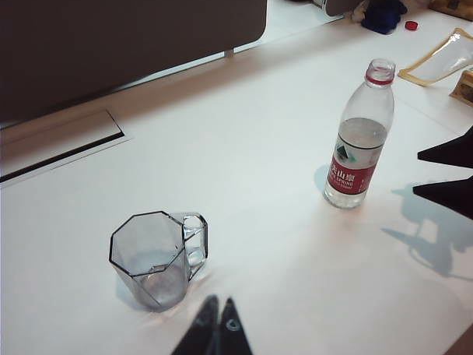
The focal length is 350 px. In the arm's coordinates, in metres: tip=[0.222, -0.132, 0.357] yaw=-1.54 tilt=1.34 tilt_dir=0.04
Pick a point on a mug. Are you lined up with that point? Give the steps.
Mug: at (158, 252)
Spot straight below the gripper: below the picture
Offset right in the picture ≈ -0.126 m
Offset up in the picture ≈ 0.220 m
Picture right, in the arm's axes = (cos(yaw), sin(yaw)) = (cos(-1.54), sin(-1.54)) = (0.031, -1.000)
Picture up, in the arm's axes = (-sin(yaw), cos(yaw)) = (1.000, 0.031)
Move = offset right * picture right + offset up * picture up = -0.126 * (0.031, -1.000) + 0.220 * (1.000, 0.031) = (0.216, 0.133) m
New position = tip + move = (0.222, -0.132) + (0.216, 0.133) = (0.438, 0.001) m
Length of the move = sqrt(0.216^2 + 0.133^2) = 0.254 m
Lined up (within 0.02 m)? 0.254 >= 0.02, so no
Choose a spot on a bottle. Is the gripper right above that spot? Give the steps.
Bottle: at (369, 110)
Spot straight below the gripper: below the picture
Offset right in the picture ≈ 0.138 m
Offset up in the picture ≈ 0.325 m
Picture right, in the arm's axes = (cos(yaw), sin(yaw)) = (cos(-1.54), sin(-1.54)) = (0.031, -1.000)
Picture up, in the arm's axes = (-sin(yaw), cos(yaw)) = (1.000, 0.031)
Move = offset right * picture right + offset up * picture up = 0.138 * (0.031, -1.000) + 0.325 * (1.000, 0.031) = (0.329, -0.128) m
New position = tip + move = (0.222, -0.132) + (0.329, -0.128) = (0.551, -0.260) m
Length of the move = sqrt(0.329^2 + (-0.128)^2) = 0.353 m
Lined up (within 0.02 m)? 0.353 >= 0.02, so no
